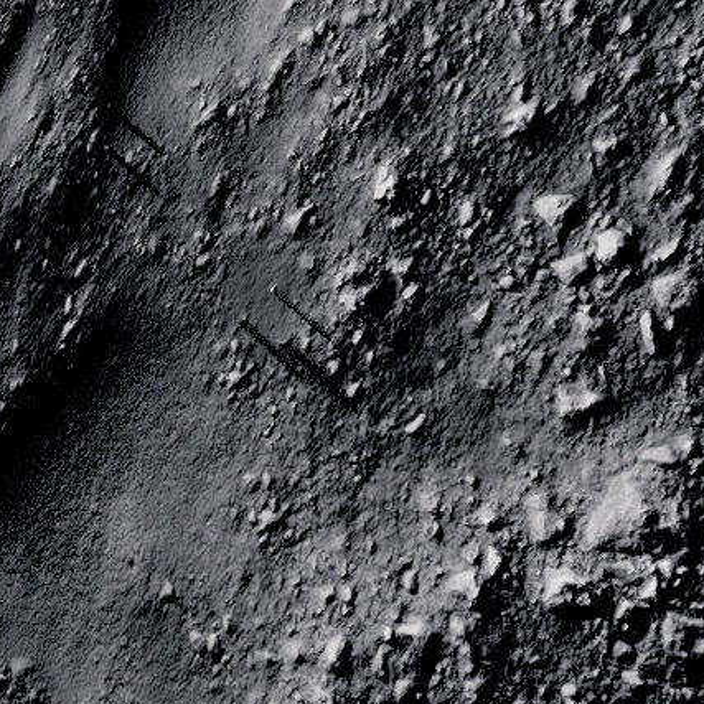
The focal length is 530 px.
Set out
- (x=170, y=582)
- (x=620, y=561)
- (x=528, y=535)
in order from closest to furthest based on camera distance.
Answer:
1. (x=620, y=561)
2. (x=528, y=535)
3. (x=170, y=582)

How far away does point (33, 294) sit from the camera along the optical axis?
2.13 meters

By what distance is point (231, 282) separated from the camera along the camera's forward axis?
4.98ft

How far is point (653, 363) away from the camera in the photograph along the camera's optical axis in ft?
2.83

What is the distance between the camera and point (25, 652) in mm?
1771

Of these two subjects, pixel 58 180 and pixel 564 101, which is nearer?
pixel 564 101

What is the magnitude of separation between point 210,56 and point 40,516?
1.59 m

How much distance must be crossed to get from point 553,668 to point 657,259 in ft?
2.40

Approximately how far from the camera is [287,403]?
1.33 metres

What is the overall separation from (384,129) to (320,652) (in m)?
1.21

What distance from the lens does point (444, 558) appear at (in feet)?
3.40

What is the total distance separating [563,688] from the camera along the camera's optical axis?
2.89 feet

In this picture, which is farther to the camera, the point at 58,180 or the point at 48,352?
the point at 58,180

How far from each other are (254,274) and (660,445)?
3.50ft

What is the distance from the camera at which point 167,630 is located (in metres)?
1.44

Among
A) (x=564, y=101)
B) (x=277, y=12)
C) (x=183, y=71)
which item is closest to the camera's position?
(x=564, y=101)

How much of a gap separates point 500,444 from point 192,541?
0.88 metres

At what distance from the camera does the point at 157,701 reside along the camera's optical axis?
4.67 feet

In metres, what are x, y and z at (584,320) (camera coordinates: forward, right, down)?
(0.94, 0.44, -0.06)

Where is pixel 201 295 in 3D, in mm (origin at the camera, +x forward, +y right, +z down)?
(1582, -425, -167)

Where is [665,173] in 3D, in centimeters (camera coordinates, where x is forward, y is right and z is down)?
(89, 57, -33)

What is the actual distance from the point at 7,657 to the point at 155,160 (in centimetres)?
164

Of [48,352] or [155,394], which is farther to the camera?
[48,352]
